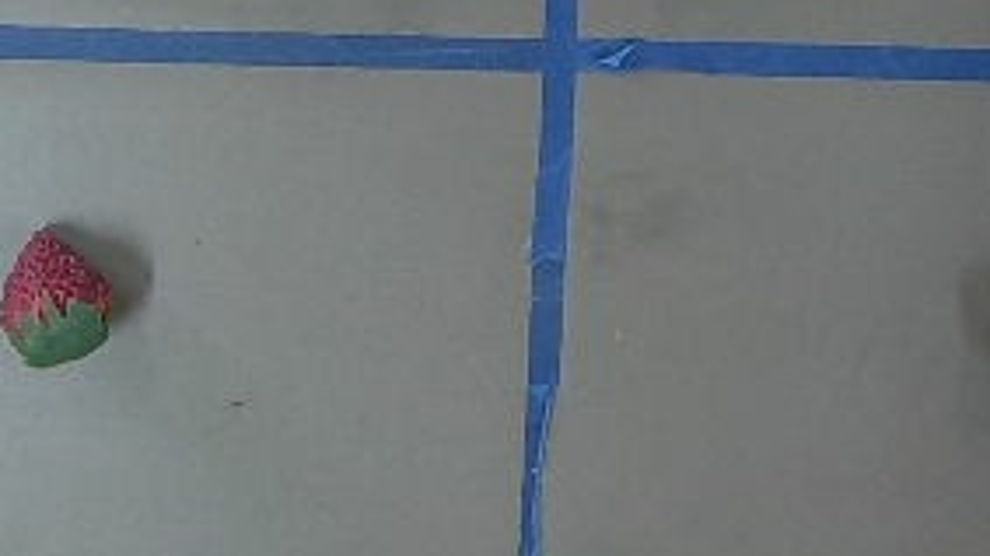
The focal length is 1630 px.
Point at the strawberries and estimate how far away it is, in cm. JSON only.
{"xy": [54, 298], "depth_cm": 45.5}
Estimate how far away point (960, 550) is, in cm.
50.0
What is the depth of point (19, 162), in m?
0.479
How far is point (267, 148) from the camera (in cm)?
48.0
